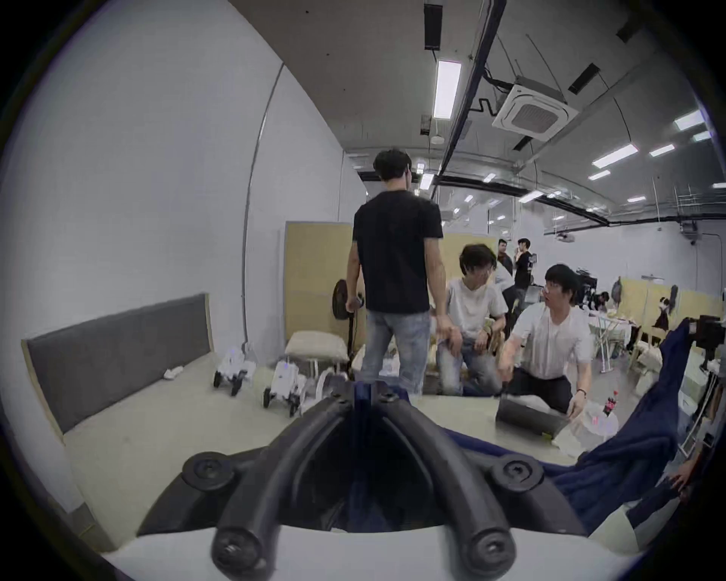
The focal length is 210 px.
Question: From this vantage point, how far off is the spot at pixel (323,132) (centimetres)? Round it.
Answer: 255 centimetres

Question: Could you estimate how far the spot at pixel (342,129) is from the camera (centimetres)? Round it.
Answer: 541 centimetres

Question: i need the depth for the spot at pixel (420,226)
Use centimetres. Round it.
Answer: 95 centimetres

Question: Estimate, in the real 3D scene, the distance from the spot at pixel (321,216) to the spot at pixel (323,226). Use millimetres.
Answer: 1128 millimetres

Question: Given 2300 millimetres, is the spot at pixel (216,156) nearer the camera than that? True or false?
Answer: True

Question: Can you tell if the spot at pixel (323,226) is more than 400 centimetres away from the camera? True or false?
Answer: False

